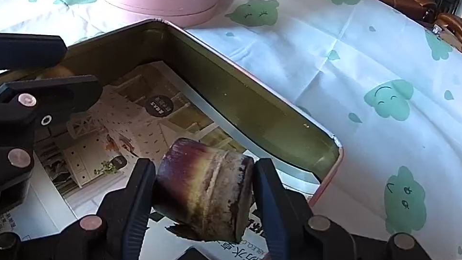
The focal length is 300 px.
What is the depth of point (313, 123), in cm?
14.4
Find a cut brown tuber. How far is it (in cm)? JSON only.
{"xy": [202, 189], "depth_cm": 10.0}
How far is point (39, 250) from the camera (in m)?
0.07
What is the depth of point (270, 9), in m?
0.32
